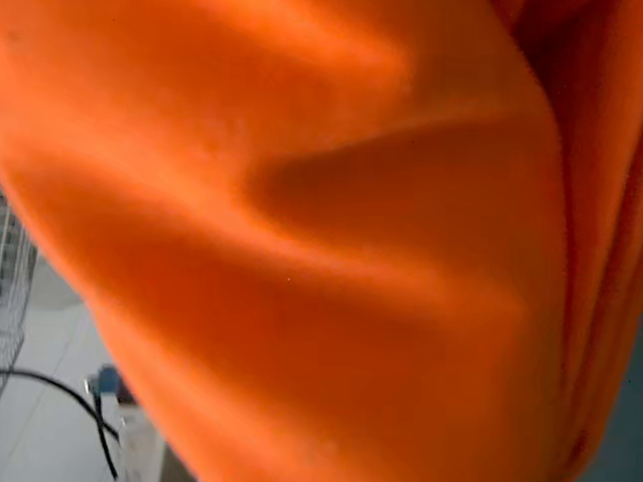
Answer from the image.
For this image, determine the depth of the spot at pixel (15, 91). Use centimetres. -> 6.6 centimetres.
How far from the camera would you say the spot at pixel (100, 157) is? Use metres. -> 0.066 metres.
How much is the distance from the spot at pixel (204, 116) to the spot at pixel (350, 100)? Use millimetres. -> 13 millimetres.
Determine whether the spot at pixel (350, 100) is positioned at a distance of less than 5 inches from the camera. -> Yes.
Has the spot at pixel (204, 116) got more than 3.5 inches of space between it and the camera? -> No.
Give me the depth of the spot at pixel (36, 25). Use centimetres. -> 6.3 centimetres.
